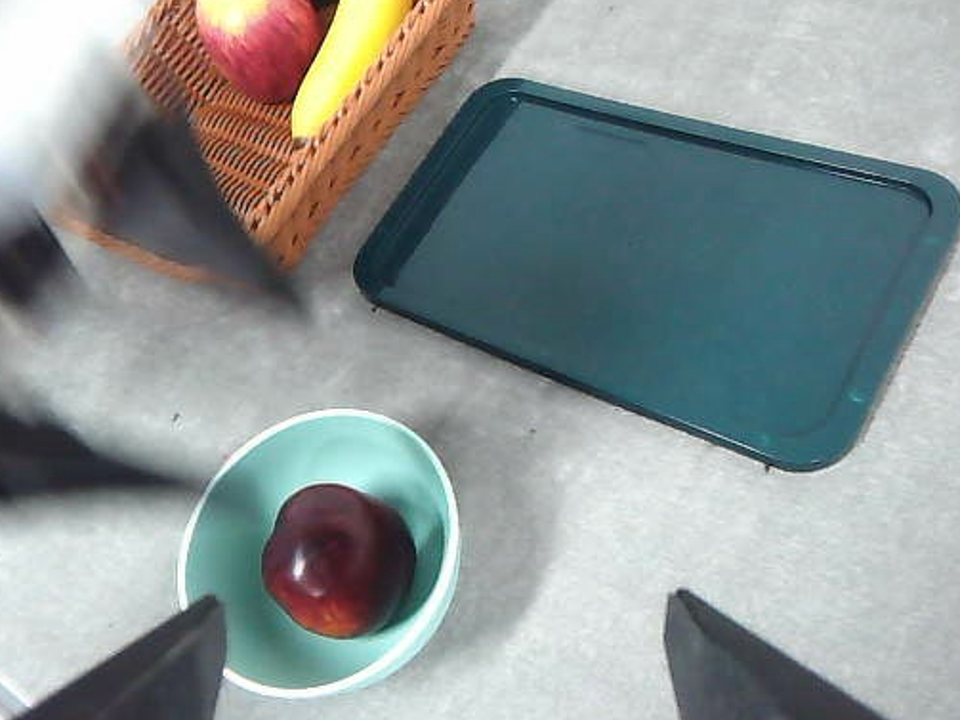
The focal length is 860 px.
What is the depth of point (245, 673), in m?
0.344
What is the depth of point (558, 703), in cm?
34.3
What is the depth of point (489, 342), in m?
0.422
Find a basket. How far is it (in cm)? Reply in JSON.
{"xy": [279, 186], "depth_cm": 43.7}
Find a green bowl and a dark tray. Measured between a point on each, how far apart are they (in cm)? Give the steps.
Green bowl: at (359, 449), depth ≈ 39.6 cm
Dark tray: at (724, 281), depth ≈ 40.6 cm
Gap in the image plane ≈ 18.8 cm
Depth gap = 40.6 - 39.6 = 1.0 cm
Total distance = √(gap in the image plane² + depth gap²) = √(18.8² + 1.0²) = 18.8 cm
